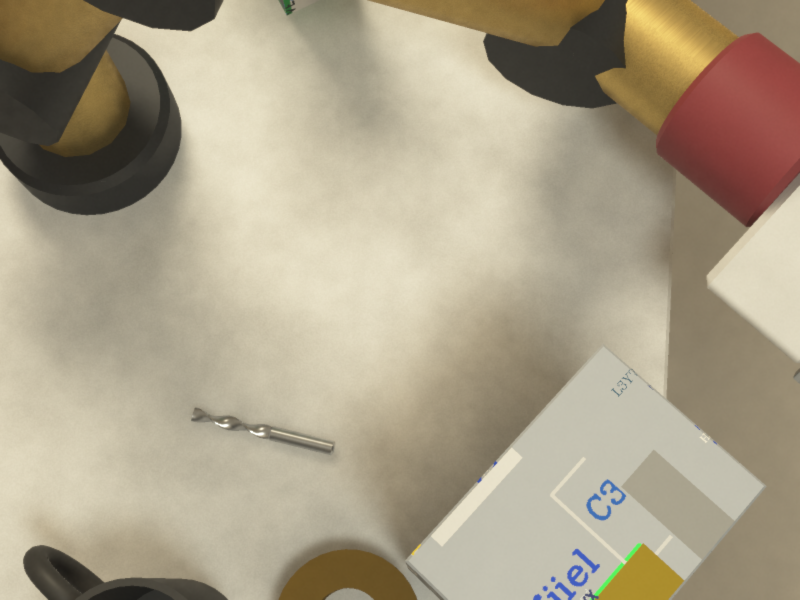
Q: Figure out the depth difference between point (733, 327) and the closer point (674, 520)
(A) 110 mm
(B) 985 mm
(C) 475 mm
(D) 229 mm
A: (B) 985 mm
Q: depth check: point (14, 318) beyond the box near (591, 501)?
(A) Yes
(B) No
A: (A) Yes
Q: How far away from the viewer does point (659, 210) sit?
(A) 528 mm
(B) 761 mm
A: (A) 528 mm
